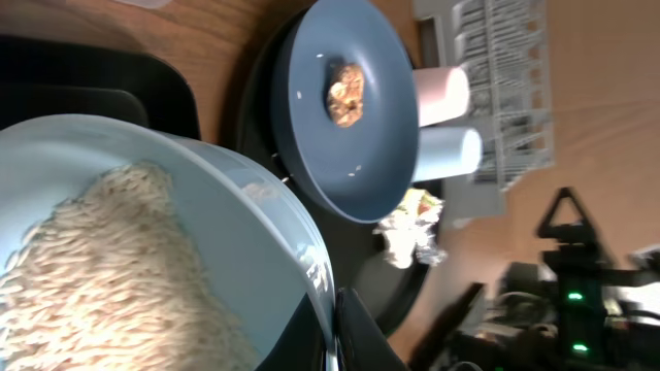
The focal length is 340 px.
deeper object, the point at x=469, y=340 vs the point at x=137, y=24: The point at x=469, y=340
more distant of the point at x=635, y=248 / the point at x=465, y=166: The point at x=635, y=248
the point at x=167, y=307 z-depth: 126 millimeters
depth of the point at x=436, y=145: 413 millimeters
the point at x=191, y=135 depth value: 193 millimeters
the point at x=137, y=24 → the point at x=436, y=145 length: 328 millimeters
